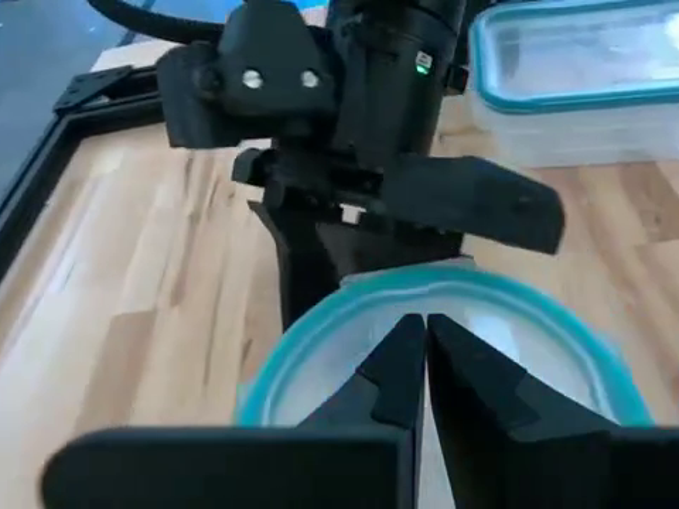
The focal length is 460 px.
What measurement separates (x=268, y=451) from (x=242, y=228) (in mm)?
286

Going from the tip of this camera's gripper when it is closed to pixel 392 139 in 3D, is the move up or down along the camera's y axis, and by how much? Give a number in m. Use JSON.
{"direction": "up", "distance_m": 0.063}

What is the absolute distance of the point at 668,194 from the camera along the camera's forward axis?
0.251 meters

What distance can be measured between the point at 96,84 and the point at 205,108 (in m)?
0.387

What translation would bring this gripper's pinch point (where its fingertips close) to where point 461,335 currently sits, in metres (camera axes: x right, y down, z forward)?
(0.003, -0.004, -0.019)

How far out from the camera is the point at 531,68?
0.293 metres

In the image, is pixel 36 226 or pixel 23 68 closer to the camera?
pixel 36 226

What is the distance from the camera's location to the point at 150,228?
0.333 metres

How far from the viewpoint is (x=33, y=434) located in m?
0.245

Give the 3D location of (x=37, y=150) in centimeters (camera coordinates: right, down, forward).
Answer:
(-25.6, -8.9, 41.8)

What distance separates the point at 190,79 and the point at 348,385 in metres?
0.123

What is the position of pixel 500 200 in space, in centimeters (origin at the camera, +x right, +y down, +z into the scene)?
(4.7, -1.6, 13.1)

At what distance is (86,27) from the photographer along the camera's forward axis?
2886 millimetres

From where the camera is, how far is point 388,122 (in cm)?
17.1

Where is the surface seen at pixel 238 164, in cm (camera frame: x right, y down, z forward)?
(-5.3, -4.8, 25.0)

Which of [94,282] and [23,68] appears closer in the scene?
[94,282]

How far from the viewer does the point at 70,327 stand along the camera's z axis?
0.944 ft

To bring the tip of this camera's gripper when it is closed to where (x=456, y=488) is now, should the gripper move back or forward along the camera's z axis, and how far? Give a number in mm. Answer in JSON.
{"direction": "back", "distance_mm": 29}

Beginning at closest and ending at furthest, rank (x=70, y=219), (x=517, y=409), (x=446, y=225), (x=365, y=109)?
(x=517, y=409)
(x=446, y=225)
(x=365, y=109)
(x=70, y=219)

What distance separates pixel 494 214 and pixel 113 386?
220 millimetres

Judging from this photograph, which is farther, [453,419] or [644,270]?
[644,270]

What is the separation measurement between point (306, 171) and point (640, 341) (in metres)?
0.172

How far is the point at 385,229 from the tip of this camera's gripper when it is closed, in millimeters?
68

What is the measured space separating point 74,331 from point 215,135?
0.191 meters

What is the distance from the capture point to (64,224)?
0.355 m

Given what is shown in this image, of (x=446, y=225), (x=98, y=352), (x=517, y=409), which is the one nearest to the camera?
(x=517, y=409)

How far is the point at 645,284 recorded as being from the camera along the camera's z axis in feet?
0.716
